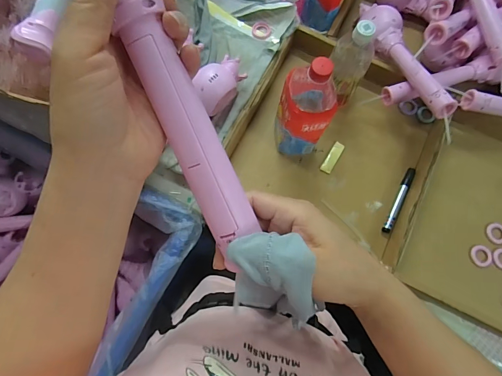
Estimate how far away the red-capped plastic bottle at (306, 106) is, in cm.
54.4
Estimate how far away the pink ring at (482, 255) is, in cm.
59.7
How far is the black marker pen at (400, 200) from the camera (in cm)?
61.9
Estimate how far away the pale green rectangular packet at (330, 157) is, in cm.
63.8
